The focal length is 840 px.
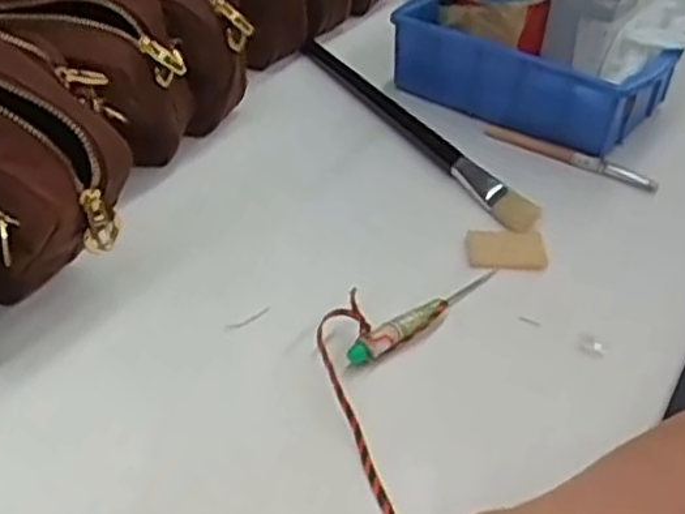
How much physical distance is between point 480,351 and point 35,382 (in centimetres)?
23.5

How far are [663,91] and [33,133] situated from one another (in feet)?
1.512

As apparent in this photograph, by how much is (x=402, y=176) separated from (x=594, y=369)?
0.717 ft

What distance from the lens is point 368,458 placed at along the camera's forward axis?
1.246 feet

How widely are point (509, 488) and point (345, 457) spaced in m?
0.083

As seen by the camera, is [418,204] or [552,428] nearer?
[552,428]

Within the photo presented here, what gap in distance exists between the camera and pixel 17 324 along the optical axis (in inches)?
18.37

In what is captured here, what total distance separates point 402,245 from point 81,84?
209 millimetres

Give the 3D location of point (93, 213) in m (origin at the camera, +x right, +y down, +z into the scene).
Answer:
(-0.122, -0.021, 0.417)

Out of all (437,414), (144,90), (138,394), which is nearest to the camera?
(437,414)

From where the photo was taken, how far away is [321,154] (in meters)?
0.625

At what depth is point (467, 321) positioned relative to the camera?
454 mm

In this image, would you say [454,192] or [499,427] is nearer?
[499,427]

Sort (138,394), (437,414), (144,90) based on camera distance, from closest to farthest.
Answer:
(437,414), (138,394), (144,90)

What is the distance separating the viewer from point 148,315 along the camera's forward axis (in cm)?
48.5

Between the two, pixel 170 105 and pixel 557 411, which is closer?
pixel 557 411

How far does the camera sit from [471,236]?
0.517 m

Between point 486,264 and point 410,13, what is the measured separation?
9.90 inches

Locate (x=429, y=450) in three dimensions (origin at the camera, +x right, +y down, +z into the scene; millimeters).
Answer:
(41, 91, 390)

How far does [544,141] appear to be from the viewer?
602 mm

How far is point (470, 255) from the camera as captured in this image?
20.03 inches

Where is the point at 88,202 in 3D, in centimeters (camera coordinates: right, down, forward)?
(-12.4, -2.6, 41.4)

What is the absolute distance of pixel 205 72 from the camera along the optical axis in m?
0.576
